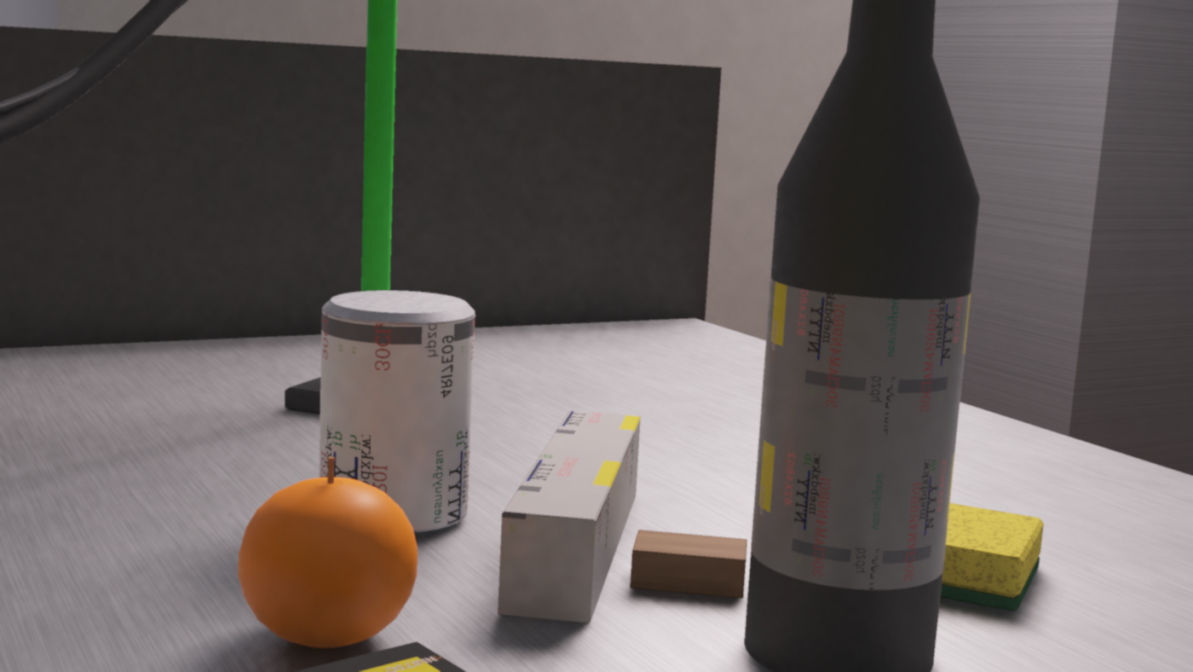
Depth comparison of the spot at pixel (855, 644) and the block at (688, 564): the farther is the block at (688, 564).
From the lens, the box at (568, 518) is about 58.7cm away.
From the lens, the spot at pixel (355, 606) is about 53.2cm away.
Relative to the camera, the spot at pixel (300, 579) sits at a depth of 52.6cm.
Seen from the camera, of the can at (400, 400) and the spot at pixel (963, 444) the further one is the spot at pixel (963, 444).
